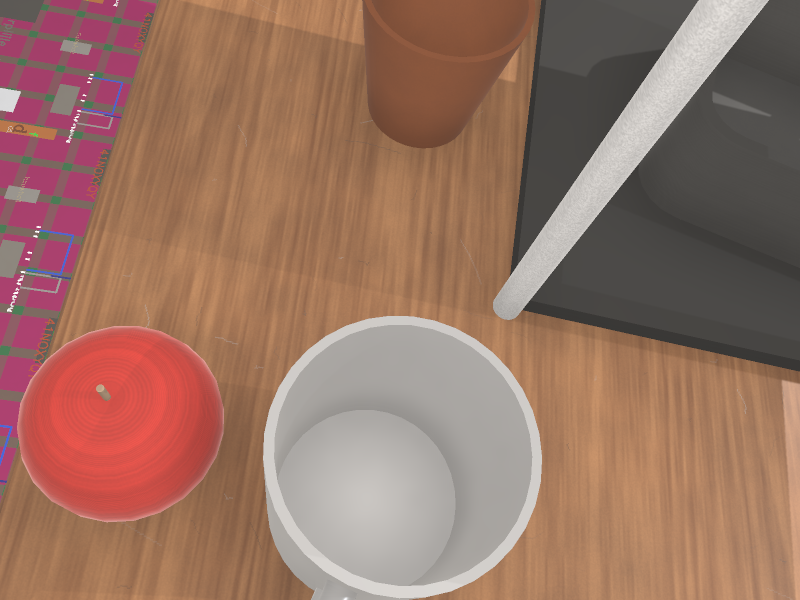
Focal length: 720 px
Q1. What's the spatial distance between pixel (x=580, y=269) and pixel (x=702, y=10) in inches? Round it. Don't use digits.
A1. Seven inches.

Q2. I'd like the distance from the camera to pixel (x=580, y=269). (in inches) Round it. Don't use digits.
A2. Fourteen inches.

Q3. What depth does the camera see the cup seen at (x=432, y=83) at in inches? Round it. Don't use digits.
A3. Thirteen inches.

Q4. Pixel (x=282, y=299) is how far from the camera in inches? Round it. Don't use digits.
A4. Thirteen inches.

